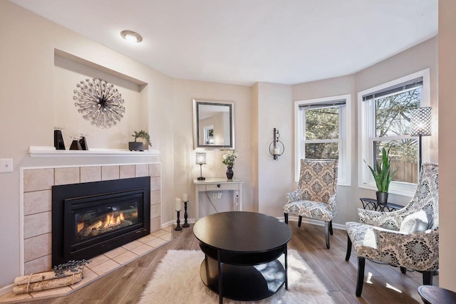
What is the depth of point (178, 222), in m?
2.963
